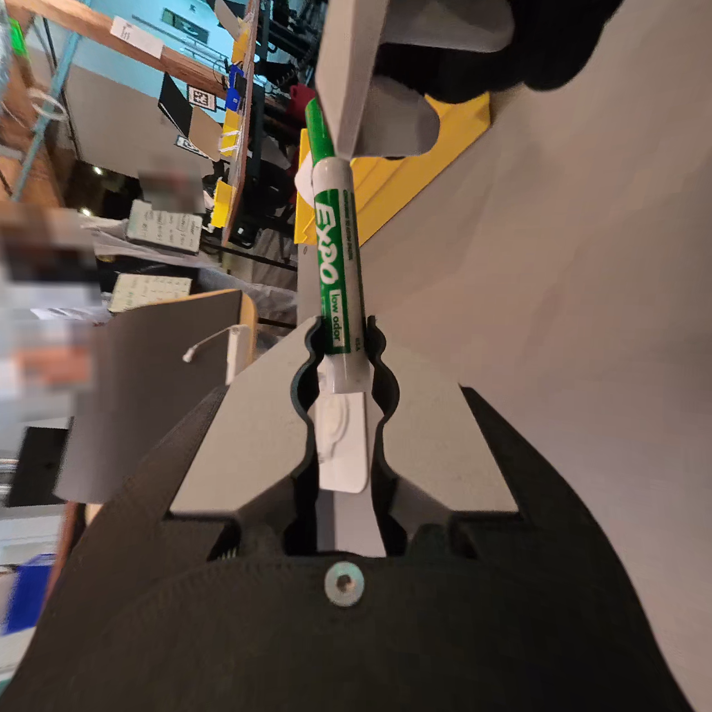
From the viewpoint of this photo, the spot at column 353, row 546 is 44.5 cm away.
As the crow flies, the spot at column 215, row 429 to the spot at column 315, row 284 is 63.6 cm.
From the viewpoint of this photo, the spot at column 298, row 331 is 12.0 cm away.
Seen from the camera, the spot at column 61, row 444 lies at a depth of 140.2 cm.
Straight-line distance, the spot at column 353, row 546 to the spot at column 344, row 498: 6.2 cm.
The spot at column 344, row 498 has a depth from the camera of 48.0 cm.
In the comparison between the spot at column 215, row 429 and the spot at column 315, row 284, the closer to the camera is the spot at column 215, row 429.
In this image, the depth of the spot at column 479, row 43 is roughly 10.7 cm.
